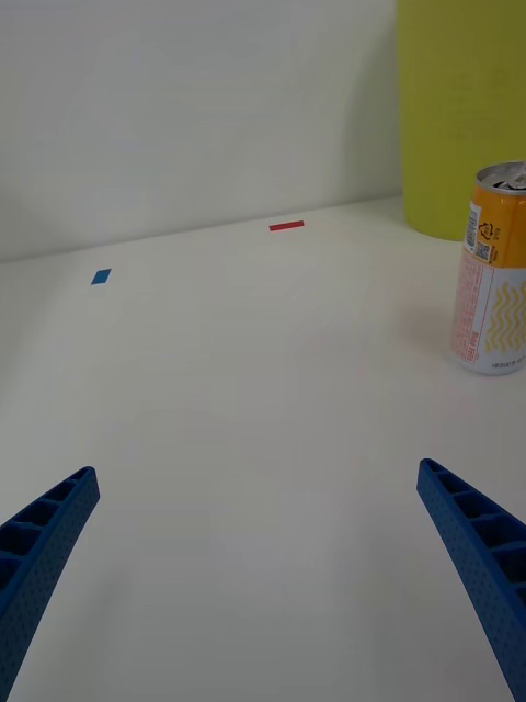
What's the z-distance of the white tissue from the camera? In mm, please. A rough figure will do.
I can't find the white tissue in this picture.
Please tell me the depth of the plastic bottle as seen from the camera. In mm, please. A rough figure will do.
The camera can't see the plastic bottle from here.
Tell me the distance between the camera and the light green bin. In mm, please. A rough figure will do.
Maybe 390mm.
